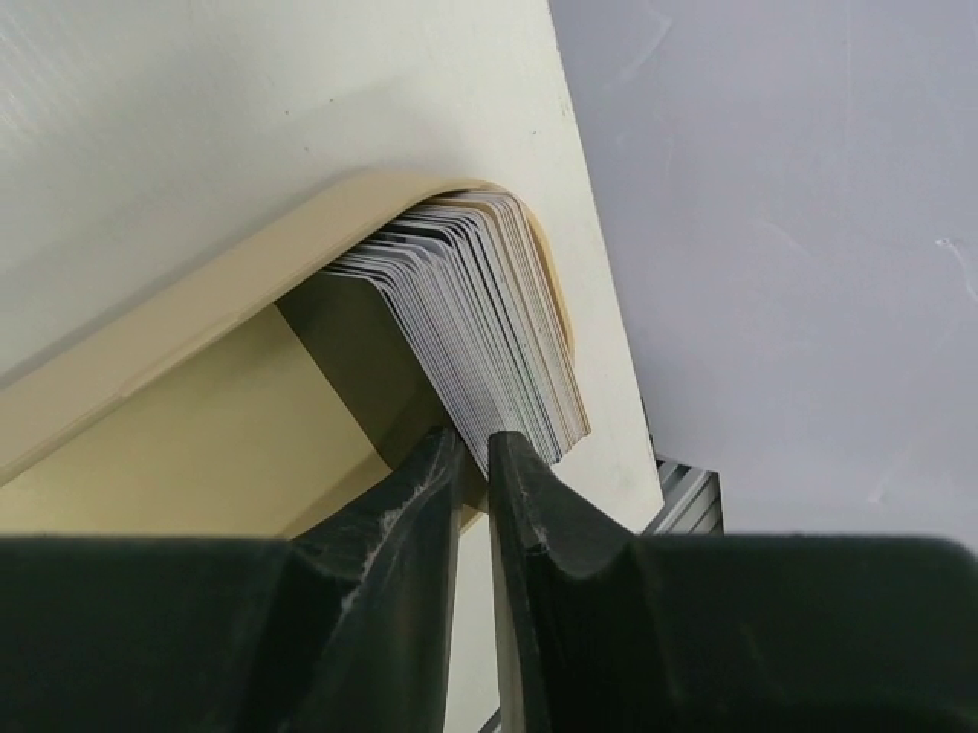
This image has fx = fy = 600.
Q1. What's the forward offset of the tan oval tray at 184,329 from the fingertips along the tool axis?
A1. 1.0 centimeters

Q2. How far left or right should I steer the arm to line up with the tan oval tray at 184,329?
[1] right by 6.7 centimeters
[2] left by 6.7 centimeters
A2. 2

